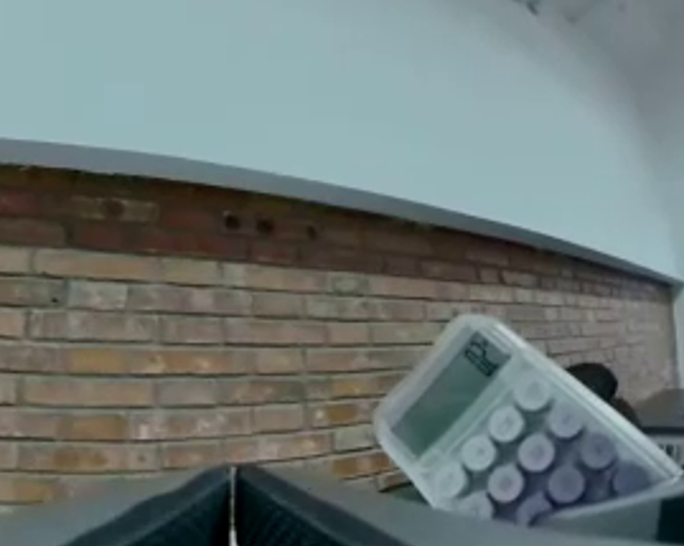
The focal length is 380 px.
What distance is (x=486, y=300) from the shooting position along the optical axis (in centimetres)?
115.8

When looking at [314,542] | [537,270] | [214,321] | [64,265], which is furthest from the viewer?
[537,270]

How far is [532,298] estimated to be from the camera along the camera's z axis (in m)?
1.31

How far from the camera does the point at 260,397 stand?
0.70 metres

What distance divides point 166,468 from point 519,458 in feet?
2.00

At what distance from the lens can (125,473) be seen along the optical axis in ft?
1.74

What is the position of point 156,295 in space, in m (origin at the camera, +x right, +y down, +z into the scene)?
(-0.331, 0.041, 0.632)

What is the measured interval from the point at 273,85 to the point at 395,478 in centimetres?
89.7

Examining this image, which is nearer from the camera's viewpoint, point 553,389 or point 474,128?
point 553,389

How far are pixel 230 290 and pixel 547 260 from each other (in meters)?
1.22

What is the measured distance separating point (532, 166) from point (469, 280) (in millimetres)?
469

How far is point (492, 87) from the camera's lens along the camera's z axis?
1.25m

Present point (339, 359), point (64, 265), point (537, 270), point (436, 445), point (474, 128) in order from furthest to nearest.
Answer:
point (537, 270)
point (474, 128)
point (339, 359)
point (64, 265)
point (436, 445)

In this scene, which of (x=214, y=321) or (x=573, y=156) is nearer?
(x=214, y=321)

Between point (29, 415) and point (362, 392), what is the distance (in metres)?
0.66

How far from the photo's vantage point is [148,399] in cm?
58.4

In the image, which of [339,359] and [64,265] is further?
[339,359]

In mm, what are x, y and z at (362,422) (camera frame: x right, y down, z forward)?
(53, 325, 822)

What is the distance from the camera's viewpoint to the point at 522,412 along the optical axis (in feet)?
0.59

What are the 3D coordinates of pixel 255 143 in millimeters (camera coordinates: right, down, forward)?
(-149, -238, 666)

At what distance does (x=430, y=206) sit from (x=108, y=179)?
69.8 centimetres

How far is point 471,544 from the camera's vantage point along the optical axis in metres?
0.07

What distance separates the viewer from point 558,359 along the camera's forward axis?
134.6 cm
